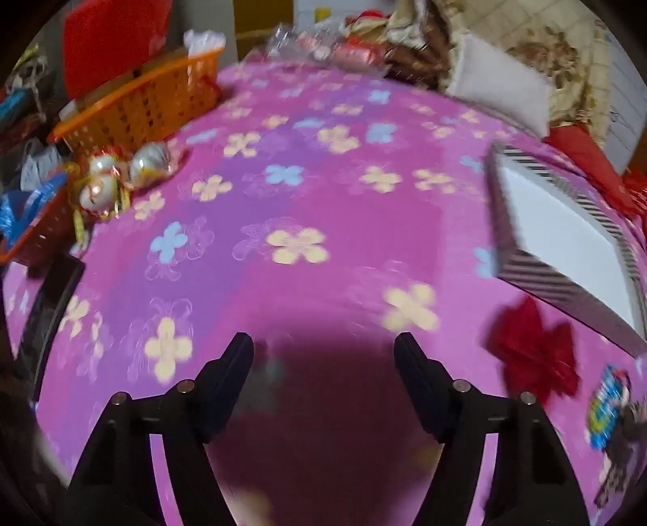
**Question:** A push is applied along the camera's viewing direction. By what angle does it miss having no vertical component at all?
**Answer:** 56°

